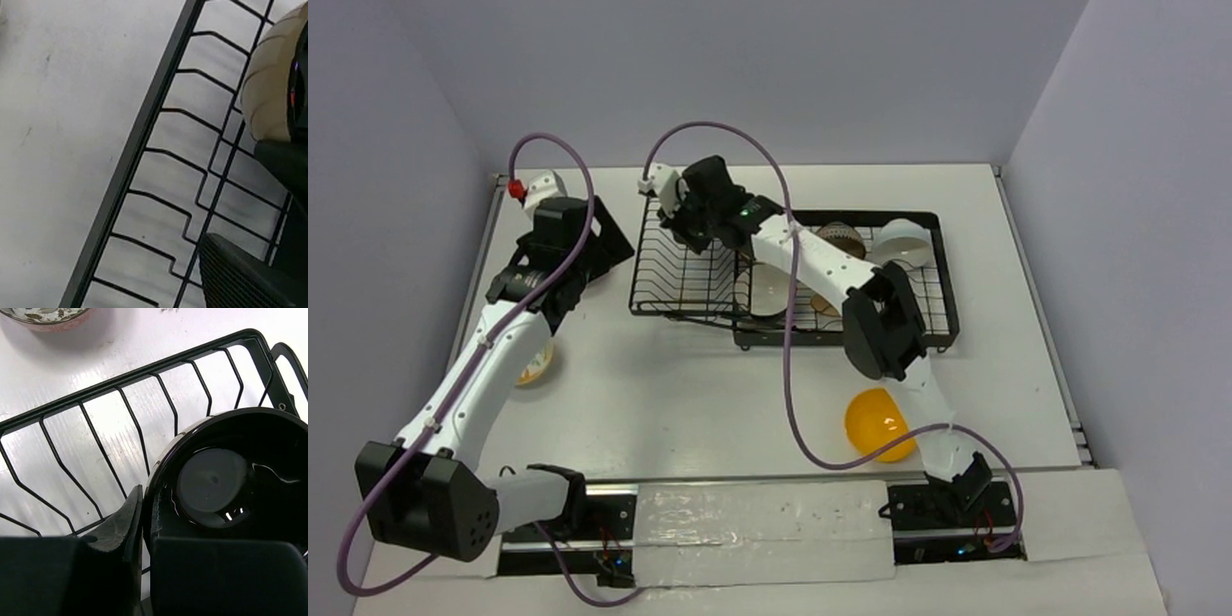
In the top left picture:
Depth reading at the point at (250, 100)? (Unit: centimeters) No need to be exact. Use a full sentence.
The point at (250, 100) lies at roughly 29 centimeters from the camera.
Along the viewing direction, how far away is the point at (97, 63)? (Unit: centimeters) No need to be exact. Use a full sentence.
Looking through the camera, the point at (97, 63) is about 38 centimeters away.
The point at (177, 305) is less than 20 centimeters from camera, true?
No
What depth would a depth sensor at the camera report for the point at (247, 44)? (Unit: centimeters) No need to be exact. Use a full sentence.
The camera is separated from the point at (247, 44) by 44 centimeters.
Distance of the point at (224, 33) from camera < 20 centimeters?
No
How far is the point at (268, 278) from me, looking through this camera? (Unit: centimeters) No need to be exact. Use a full sentence.
Along the camera's viewing axis, the point at (268, 278) is 11 centimeters out.
Along the viewing direction, how far away is the point at (49, 243)? (Unit: centimeters) No need to be exact. Use a full sentence.
Relative to the camera, the point at (49, 243) sits at a depth of 35 centimeters.
